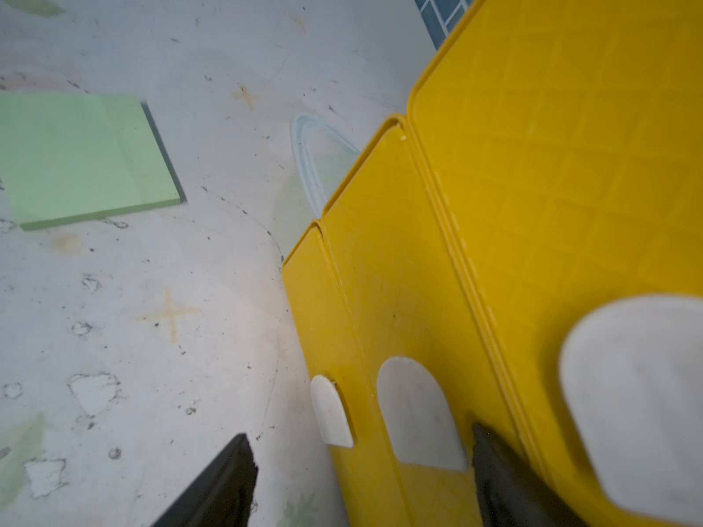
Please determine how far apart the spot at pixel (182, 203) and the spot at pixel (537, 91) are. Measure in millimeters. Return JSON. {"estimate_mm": 216}
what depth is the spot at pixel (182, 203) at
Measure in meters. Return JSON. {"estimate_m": 0.212}
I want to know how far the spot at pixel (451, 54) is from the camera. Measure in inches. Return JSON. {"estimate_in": 3.5}
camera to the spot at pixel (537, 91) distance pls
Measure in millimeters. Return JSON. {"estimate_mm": 73}
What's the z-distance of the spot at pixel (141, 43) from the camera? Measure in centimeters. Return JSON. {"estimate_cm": 24.0}
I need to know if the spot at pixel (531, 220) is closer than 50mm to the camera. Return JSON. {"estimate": false}
